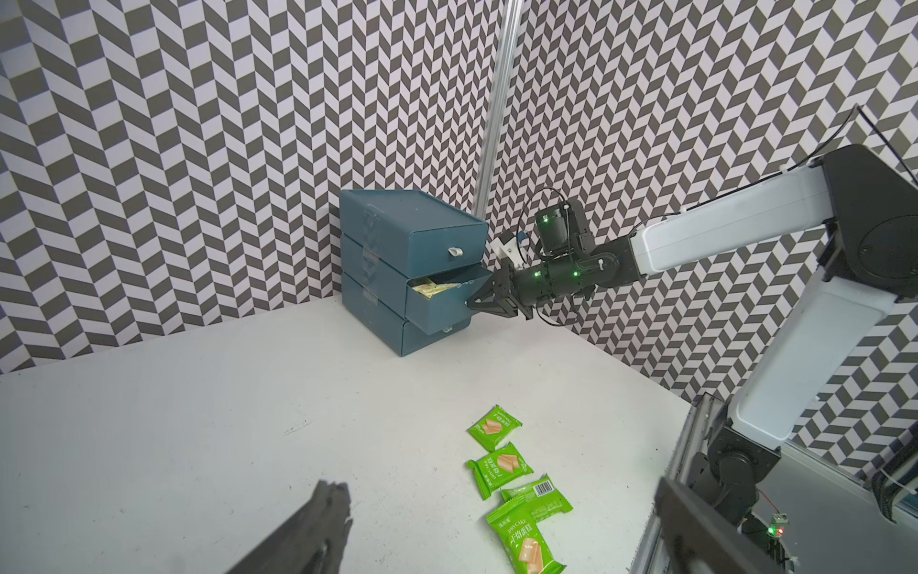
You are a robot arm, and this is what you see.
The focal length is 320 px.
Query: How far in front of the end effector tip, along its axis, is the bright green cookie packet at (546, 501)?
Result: 20.2 cm
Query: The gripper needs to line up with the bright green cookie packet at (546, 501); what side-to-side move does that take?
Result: 7.9 cm to the right
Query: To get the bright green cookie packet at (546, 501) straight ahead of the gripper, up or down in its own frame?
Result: down
